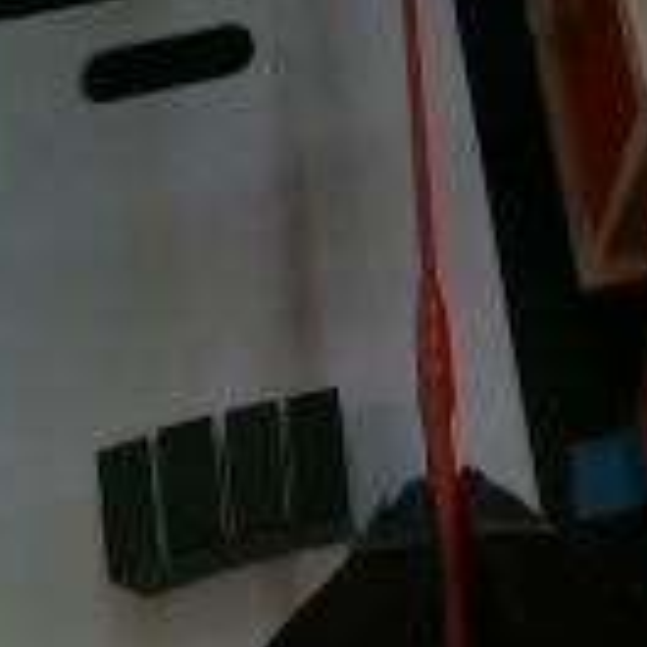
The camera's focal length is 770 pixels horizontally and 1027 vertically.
Q1. which one closer to camera, pixel (566, 183) or pixel (22, 31)?
A1. Closer: pixel (566, 183)

Q2. which one closer to camera, pixel (507, 139) or pixel (585, 164)?
A2. Closer: pixel (585, 164)

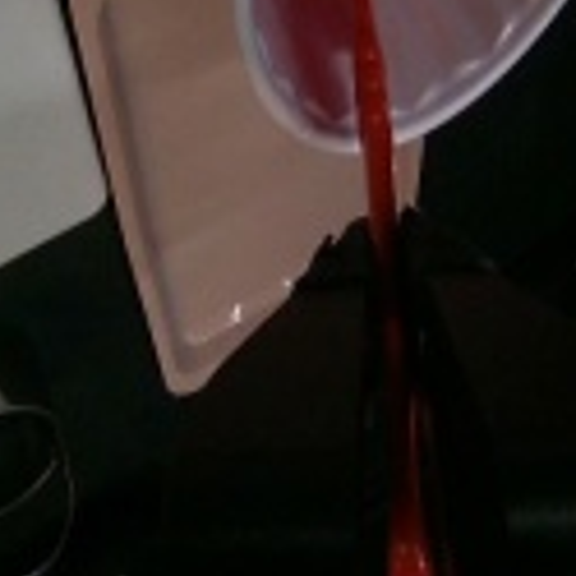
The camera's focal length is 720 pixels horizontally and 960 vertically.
Q3. which one closer to camera, pixel (513, 182) or pixel (430, 11)?
A3. Closer: pixel (430, 11)

Q4. which one closer to camera, pixel (467, 34) or pixel (145, 343)?
A4. Closer: pixel (467, 34)

